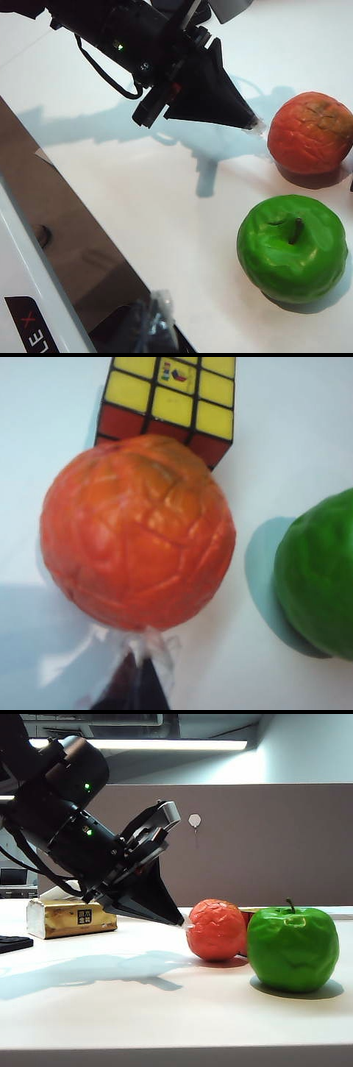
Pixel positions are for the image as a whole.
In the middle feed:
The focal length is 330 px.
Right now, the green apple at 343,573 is 88 millimetres from the gripper tips.
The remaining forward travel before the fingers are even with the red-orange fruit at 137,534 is 21 millimetres.
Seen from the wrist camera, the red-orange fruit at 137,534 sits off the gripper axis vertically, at 32 millimetres up.
